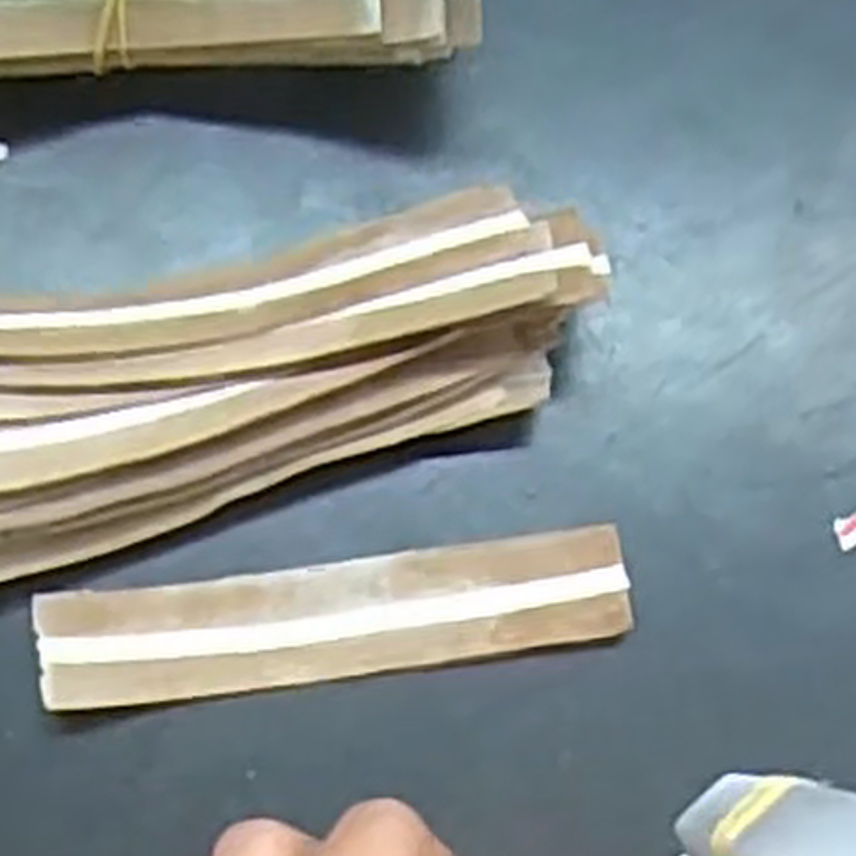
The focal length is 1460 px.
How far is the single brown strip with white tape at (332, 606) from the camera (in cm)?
30.3
